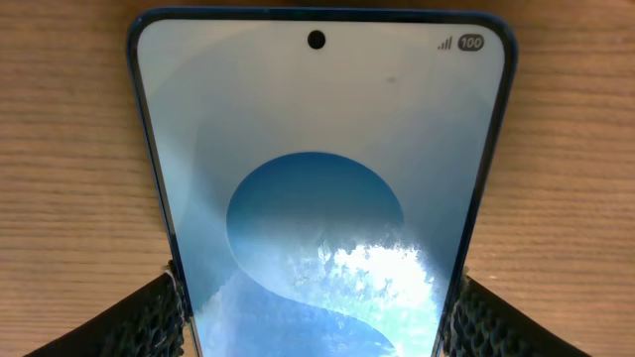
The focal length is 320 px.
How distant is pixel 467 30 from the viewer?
59mm

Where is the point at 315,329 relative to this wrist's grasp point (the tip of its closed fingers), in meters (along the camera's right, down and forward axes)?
(-0.001, 0.010, -0.003)

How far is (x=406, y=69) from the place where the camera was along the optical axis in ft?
0.21

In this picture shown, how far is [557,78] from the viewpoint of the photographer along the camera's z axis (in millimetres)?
84

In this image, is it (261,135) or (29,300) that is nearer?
(261,135)

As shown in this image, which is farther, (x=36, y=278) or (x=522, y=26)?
(x=36, y=278)

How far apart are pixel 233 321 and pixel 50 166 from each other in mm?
70

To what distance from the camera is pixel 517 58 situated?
7.9 cm

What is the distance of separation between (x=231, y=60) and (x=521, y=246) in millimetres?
107

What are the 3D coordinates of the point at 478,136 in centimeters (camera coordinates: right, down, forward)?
(3.4, -0.9, 6.8)

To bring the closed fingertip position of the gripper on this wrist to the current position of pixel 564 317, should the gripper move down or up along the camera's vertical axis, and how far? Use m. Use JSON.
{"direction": "down", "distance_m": 0.021}

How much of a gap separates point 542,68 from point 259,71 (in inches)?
2.84

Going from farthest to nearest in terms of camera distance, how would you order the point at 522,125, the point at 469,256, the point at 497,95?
the point at 469,256
the point at 522,125
the point at 497,95

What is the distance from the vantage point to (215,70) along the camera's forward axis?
65 millimetres

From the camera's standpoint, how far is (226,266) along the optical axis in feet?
0.28

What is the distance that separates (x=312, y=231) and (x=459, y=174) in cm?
3.7

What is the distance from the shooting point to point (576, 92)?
0.279 ft

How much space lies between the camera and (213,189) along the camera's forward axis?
76 millimetres

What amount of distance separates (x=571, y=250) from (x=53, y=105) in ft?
0.54

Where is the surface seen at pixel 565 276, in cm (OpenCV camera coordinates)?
(8.8, 3.5, 11.5)

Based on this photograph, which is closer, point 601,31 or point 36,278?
point 601,31

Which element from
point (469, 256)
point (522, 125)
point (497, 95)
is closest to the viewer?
point (497, 95)

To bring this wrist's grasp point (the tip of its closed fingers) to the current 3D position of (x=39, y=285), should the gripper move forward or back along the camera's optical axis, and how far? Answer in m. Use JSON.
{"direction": "forward", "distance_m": 0.018}

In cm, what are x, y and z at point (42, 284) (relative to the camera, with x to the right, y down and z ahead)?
(-9.8, 3.7, 11.3)

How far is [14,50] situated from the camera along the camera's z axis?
78mm

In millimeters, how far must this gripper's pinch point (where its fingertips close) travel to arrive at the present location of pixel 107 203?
70

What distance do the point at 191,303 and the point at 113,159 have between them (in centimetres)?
4.7
